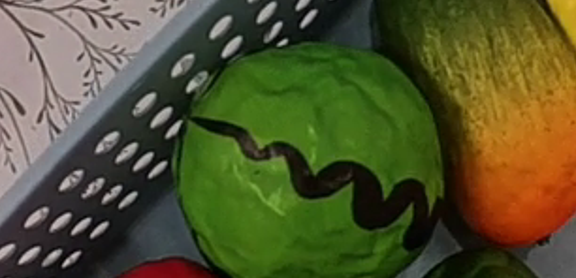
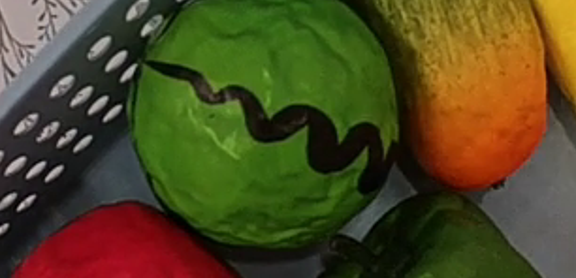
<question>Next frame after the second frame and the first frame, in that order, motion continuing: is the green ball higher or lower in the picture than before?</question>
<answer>Lower</answer>
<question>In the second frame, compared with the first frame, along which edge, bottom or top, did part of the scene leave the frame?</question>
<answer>Top</answer>
